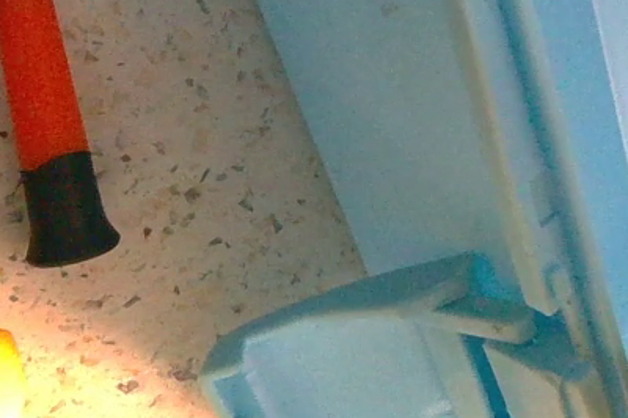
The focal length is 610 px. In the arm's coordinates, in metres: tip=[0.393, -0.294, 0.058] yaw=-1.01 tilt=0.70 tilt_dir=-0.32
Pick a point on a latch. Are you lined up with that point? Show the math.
Latch: at (361, 395)
Spot straight below the gripper: (270, 332)
Error right in the image ≈ 0.017 m
Error up in the image ≈ -0.014 m
Image right, in the arm's axes = (cos(yaw), sin(yaw)) = (cos(-1.01), sin(-1.01)) = (0.532, -0.847)
Image up, in the arm's axes = (-sin(yaw), cos(yaw)) = (0.847, 0.532)
Move = error right × image right + error up × image up = 0.017 × (0.532, -0.847) + (-0.014) × (0.847, 0.532) = (-0.003, -0.022) m
Goal = tip + move = (0.393, -0.294) + (-0.003, -0.022) = (0.390, -0.316) m
Distance to move = √((-0.003)² + (-0.022)²) = 0.022 m
Lined up (within 0.02 m)? 0.022 ≥ 0.02, so no
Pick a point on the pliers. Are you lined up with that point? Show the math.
Pliers: at (32, 49)
Spot straight below the gripper: (270, 332)
Error right in the image ≈ -0.035 m
Error up in the image ≈ 0.049 m
Image right, in the arm's axes = (cos(yaw), sin(yaw)) = (cos(-1.01), sin(-1.01)) = (0.532, -0.847)
Image up, in the arm's axes = (-sin(yaw), cos(yaw)) = (0.847, 0.532)
Move = error right × image right + error up × image up = -0.035 × (0.532, -0.847) + 0.049 × (0.847, 0.532) = (0.023, 0.056) m
Goal = tip + move = (0.393, -0.294) + (0.023, 0.056) = (0.416, -0.238) m
Distance to move = √(0.023² + 0.056²) = 0.061 m
Lined up (within 0.02 m)? 0.061 ≥ 0.02, so no
